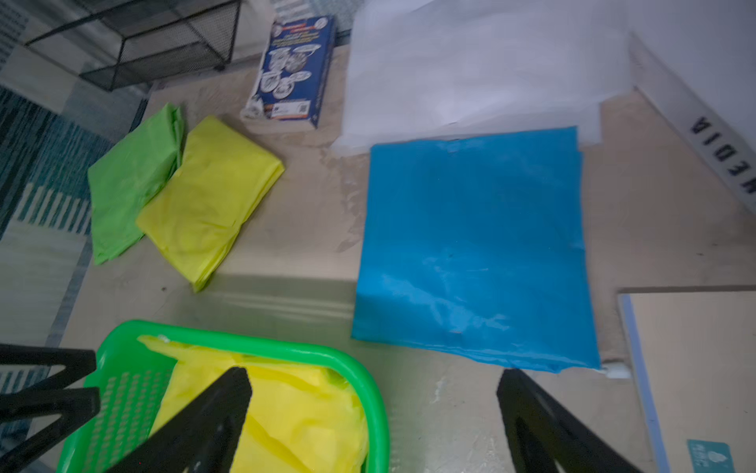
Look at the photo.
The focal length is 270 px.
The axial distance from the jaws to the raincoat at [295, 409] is 4.3 inches.
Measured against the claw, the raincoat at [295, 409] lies left.
